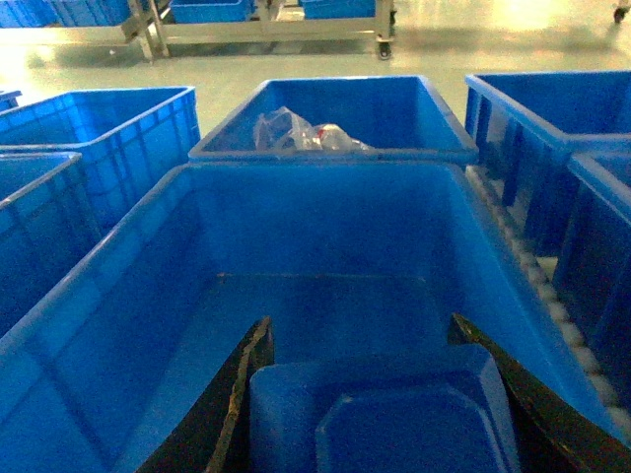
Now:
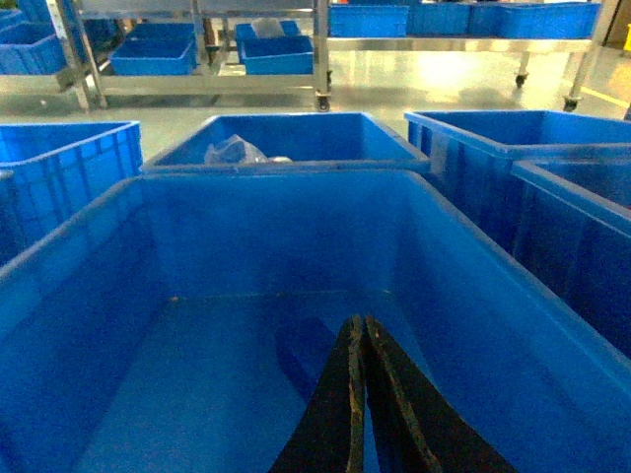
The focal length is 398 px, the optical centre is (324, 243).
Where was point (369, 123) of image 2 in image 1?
[423, 92]
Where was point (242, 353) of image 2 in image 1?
[279, 335]
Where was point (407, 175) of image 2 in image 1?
[449, 171]
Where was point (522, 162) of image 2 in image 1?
[580, 155]
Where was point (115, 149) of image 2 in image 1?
[172, 118]
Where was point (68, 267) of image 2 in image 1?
[124, 265]
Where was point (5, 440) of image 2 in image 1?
[79, 415]
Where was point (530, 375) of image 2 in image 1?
hidden
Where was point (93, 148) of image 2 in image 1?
[151, 120]
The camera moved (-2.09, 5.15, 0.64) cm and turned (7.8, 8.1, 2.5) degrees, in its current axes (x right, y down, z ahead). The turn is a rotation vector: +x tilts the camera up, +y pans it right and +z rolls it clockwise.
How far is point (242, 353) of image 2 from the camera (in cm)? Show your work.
Same point in image 1: (279, 335)
Lens distortion: small
Corrected for the turn = (279, 335) rotated by (-7.8, -8.1, -2.5) degrees = (223, 401)
Parallax in y = 401 - 353 = 48 px
Pixels from centre = 401 - 243 = 158 px
Depth = (focal length · move down - pixels from centre · move ahead) / parallax = (398 · 5.15 - 158 · 0.64) / 48 = (2049.7 - 101.12) / 48 = 1948.58 / 48 = 40.6 cm
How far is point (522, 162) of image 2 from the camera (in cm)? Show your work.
Same point in image 1: (580, 155)
Lens distortion: small
Corrected for the turn = (580, 155) rotated by (-7.8, -8.1, -2.5) degrees = (500, 206)
Parallax in y = 206 - 162 = 44 px
Pixels from centre = 206 - 243 = -37 px
Depth = (focal length · move down - pixels from centre · move ahead) / parallax = (398 · 5.15 - (-37) · 0.64) / 44 = (2049.7 - (-23.68)) / 44 = 2073.38 / 44 = 47.1 cm
